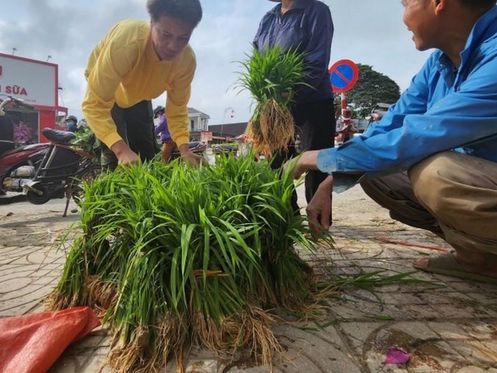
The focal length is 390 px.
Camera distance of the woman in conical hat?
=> 6.3 feet
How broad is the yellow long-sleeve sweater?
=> 1.6 feet
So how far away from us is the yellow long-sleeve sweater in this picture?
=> 6.3 feet
